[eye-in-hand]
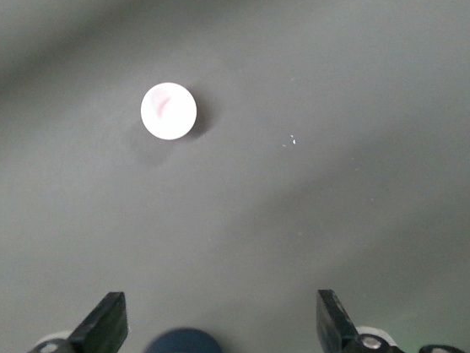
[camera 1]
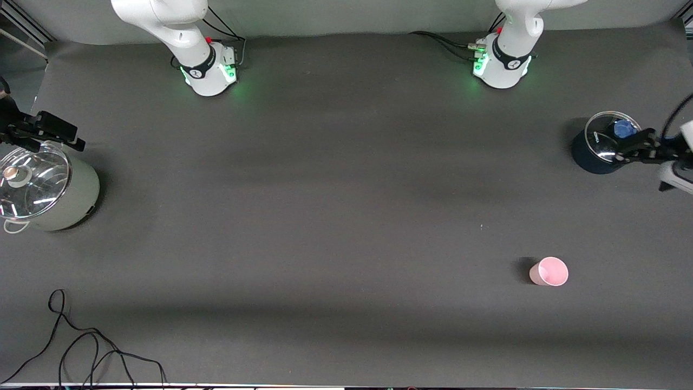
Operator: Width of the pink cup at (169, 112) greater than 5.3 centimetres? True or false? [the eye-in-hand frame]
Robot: true
